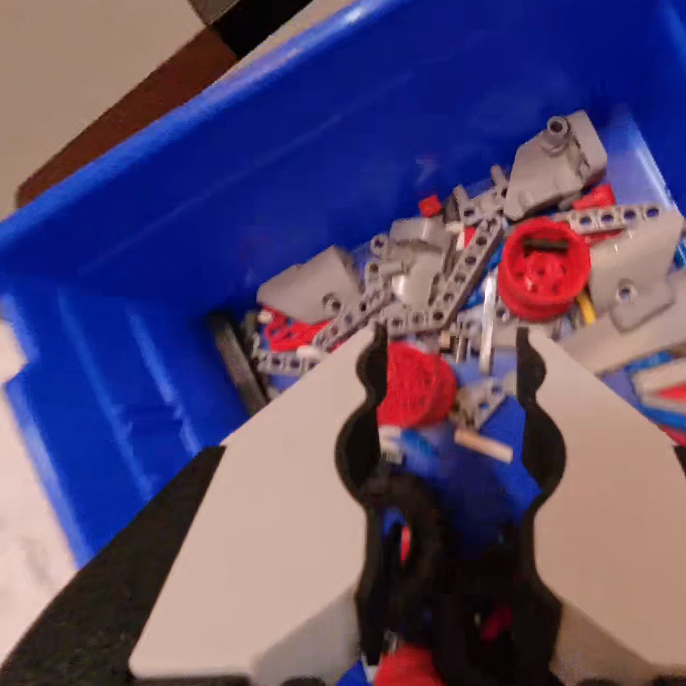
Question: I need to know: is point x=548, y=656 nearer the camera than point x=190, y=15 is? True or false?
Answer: true

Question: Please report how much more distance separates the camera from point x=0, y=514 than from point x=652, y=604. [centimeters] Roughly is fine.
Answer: 19 cm

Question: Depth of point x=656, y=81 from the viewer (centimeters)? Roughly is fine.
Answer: 18 cm

